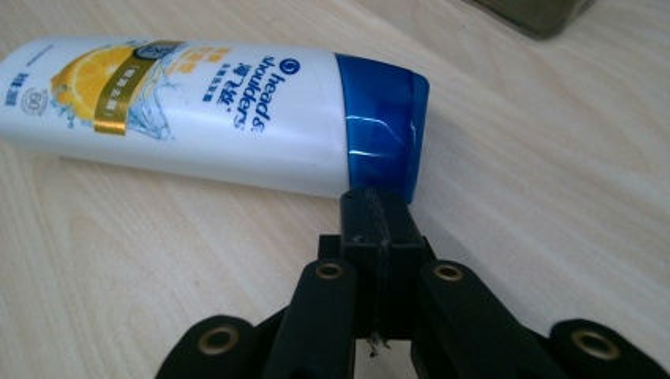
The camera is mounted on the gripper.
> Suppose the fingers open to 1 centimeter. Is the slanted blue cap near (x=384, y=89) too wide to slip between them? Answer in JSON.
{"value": true}
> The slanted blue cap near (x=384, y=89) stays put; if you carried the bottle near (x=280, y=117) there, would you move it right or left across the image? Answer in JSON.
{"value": "right"}
